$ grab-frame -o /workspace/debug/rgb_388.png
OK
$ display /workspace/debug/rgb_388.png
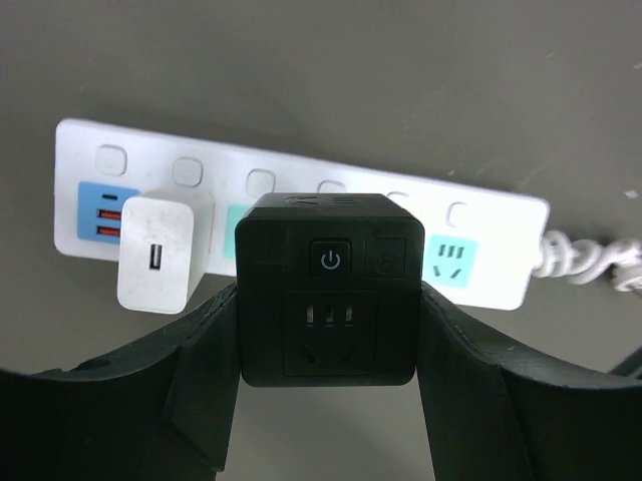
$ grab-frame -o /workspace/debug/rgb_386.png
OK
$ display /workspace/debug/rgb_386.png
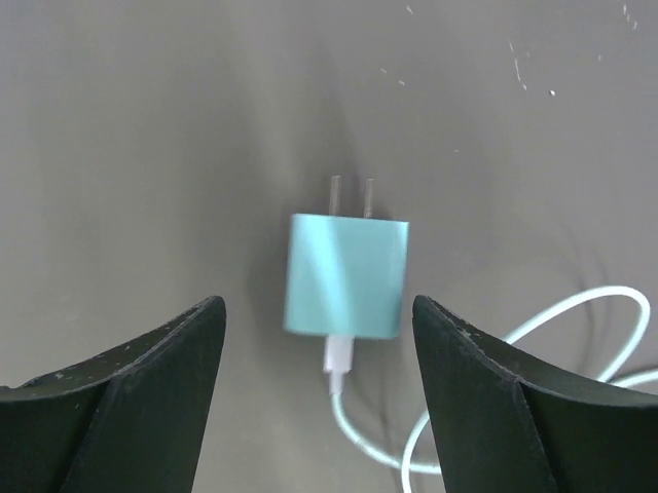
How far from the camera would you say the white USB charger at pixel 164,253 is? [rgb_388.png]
18.1cm
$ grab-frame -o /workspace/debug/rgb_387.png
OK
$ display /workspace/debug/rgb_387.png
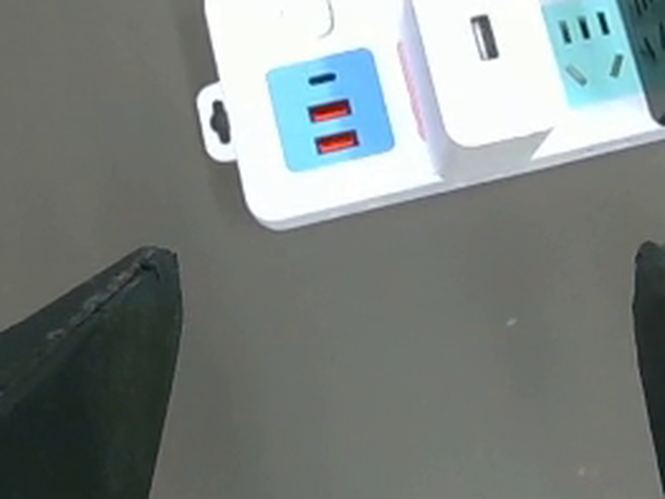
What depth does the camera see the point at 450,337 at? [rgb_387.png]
32.4cm
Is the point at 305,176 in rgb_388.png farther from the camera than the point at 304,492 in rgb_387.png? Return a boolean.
False
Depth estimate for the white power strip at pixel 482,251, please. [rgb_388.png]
25.6cm
